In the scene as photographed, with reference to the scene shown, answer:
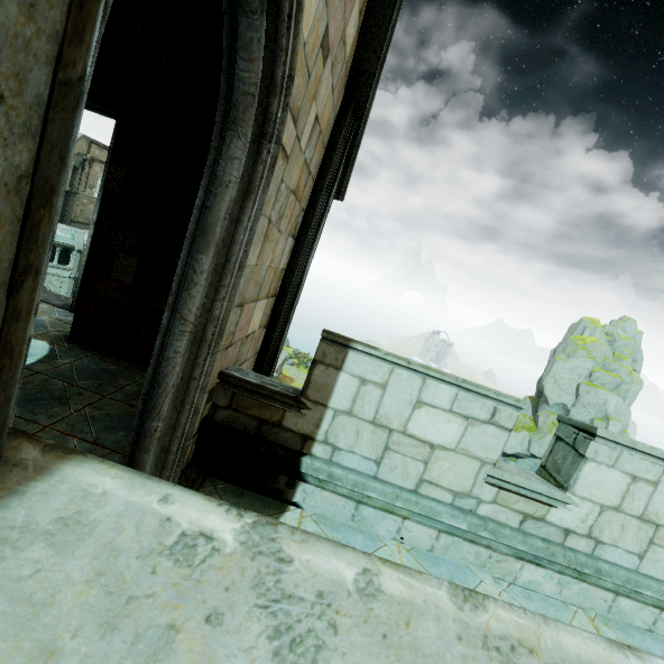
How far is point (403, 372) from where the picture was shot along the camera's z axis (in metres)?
3.71

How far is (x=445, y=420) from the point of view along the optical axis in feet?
12.4

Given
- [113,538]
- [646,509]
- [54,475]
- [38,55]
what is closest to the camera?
[38,55]

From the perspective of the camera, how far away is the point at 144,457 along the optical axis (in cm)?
310

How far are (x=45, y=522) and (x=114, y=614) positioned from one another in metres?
0.24

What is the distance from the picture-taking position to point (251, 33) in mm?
2231

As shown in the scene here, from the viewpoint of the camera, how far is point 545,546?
12.7 ft

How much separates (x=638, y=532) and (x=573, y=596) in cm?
100

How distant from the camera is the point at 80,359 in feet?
18.1

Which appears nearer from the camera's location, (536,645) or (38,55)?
(38,55)

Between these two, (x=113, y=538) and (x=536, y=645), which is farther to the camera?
(x=536, y=645)

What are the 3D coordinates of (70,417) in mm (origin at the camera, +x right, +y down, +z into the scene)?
(-3001, 976, 4144)

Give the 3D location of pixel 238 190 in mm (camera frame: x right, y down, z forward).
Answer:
(-737, -1118, 2792)

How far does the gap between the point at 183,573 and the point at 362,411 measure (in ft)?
10.3

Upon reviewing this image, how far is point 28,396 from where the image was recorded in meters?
4.25

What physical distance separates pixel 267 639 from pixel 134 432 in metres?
2.98

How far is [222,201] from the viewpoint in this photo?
8.89ft

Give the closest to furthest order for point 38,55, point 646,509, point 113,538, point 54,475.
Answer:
point 38,55 < point 113,538 < point 54,475 < point 646,509

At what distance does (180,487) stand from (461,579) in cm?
406

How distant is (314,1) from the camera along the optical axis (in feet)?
8.74

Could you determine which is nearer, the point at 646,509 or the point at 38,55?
the point at 38,55

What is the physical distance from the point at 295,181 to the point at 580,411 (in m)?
42.2

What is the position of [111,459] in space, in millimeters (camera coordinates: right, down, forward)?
(-2280, 1310, 3751)
